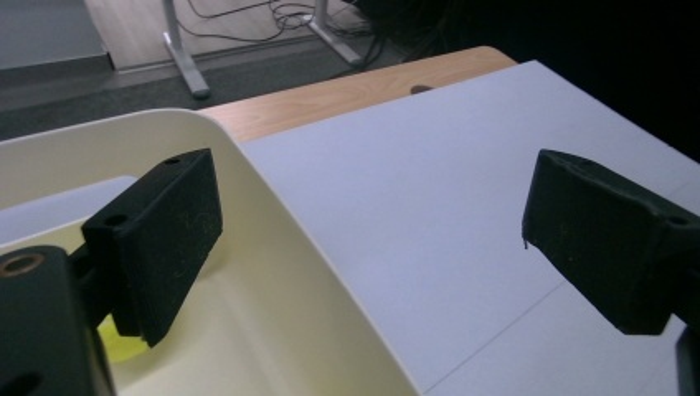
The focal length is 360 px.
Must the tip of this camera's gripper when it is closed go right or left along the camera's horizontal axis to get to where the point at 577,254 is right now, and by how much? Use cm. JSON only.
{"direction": "right", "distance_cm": 4.6}

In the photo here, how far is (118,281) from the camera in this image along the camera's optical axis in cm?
6.4

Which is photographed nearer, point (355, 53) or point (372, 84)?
point (372, 84)

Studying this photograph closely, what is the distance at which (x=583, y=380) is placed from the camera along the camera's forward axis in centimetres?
27.9

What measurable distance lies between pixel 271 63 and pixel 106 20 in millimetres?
863

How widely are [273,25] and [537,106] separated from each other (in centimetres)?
185.0

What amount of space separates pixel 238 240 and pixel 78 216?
0.16 meters

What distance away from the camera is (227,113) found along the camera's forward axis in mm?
458

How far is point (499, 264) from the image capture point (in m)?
0.34

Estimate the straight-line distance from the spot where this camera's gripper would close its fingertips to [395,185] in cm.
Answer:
28.0

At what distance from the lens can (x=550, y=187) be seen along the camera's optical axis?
3.39 inches

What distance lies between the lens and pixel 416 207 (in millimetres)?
368

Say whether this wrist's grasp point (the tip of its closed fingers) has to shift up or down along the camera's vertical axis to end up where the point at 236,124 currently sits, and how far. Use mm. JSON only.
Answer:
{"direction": "up", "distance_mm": 87}

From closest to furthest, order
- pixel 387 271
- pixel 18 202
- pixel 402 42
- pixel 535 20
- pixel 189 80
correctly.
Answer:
pixel 18 202, pixel 387 271, pixel 535 20, pixel 189 80, pixel 402 42

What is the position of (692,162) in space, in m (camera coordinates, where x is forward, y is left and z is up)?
(0.513, -0.494, 0.052)

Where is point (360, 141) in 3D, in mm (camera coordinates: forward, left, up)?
(422, -13, 67)

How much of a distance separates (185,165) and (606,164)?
1.811 feet

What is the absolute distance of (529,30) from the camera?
135.2 centimetres

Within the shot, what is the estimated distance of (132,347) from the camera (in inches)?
8.43

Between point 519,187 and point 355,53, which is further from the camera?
point 355,53

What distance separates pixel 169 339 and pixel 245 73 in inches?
63.84

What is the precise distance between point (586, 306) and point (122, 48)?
1999 mm

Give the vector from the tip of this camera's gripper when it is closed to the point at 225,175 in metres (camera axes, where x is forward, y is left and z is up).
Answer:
(0.108, 0.079, 0.009)

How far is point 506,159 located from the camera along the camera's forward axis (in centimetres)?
44.8

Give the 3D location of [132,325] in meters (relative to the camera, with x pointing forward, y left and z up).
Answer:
(0.067, 0.041, -0.024)

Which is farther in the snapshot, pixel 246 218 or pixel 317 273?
pixel 246 218

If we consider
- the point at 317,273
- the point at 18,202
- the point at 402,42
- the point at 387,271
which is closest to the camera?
the point at 317,273
